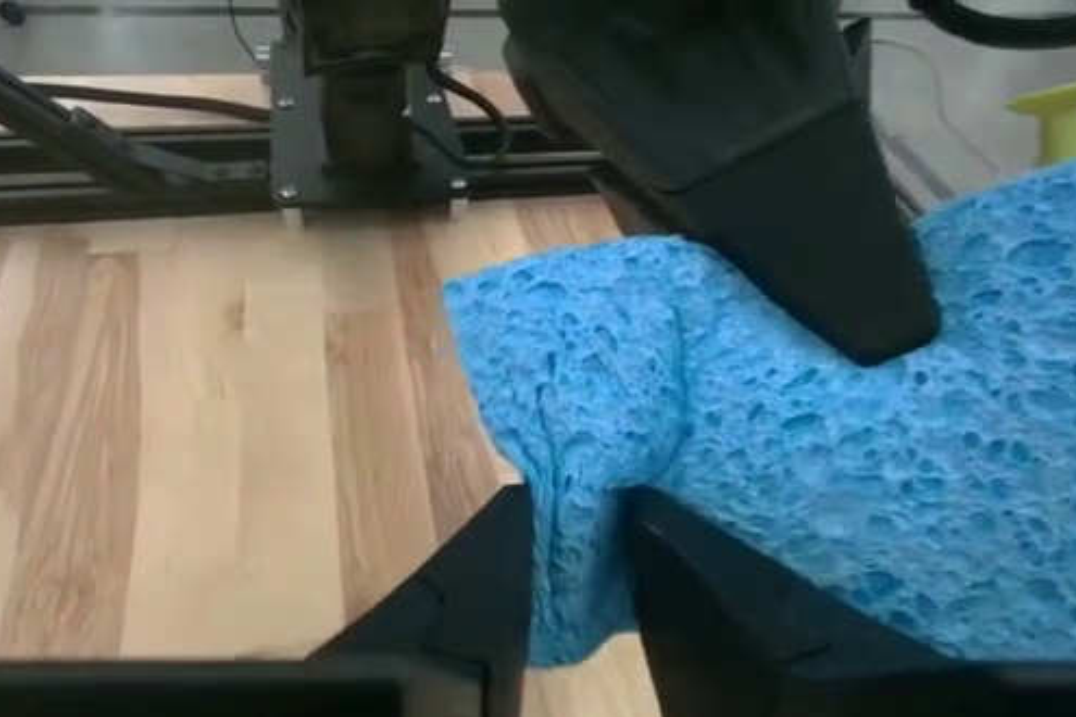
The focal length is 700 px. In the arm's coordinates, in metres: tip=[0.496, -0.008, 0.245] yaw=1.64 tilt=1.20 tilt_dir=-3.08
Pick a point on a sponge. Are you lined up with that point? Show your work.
Sponge: at (774, 489)
Spot straight below the gripper: (581, 512)
Offset right in the picture ≈ 0.029 m
Offset up in the picture ≈ 0.002 m
Picture right, in the arm's axes = (cos(yaw), sin(yaw)) = (cos(1.64), sin(1.64)) = (-0.069, 0.998)
Picture up, in the arm's axes = (-sin(yaw), cos(yaw)) = (-0.998, -0.069)
Move = offset right * picture right + offset up * picture up = 0.029 * (-0.069, 0.998) + 0.002 * (-0.998, -0.069) = (-0.004, 0.029) m
Target = tip + move = (0.496, -0.008) + (-0.004, 0.029) = (0.492, 0.021) m
Distance to move = sqrt((-0.004)^2 + 0.029^2) = 0.029 m
Lined up (within 0.02 m)? 0.029 >= 0.02, so no
